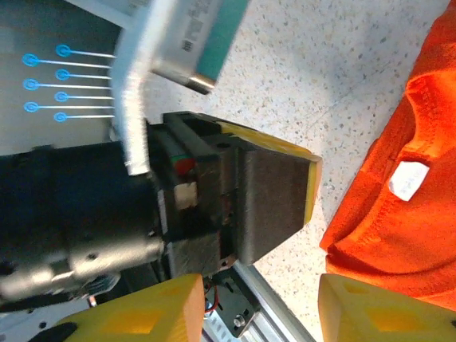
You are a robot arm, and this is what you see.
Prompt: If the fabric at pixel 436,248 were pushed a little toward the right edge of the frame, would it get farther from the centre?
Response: Yes.

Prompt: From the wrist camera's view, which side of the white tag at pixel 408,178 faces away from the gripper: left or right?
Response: Right.

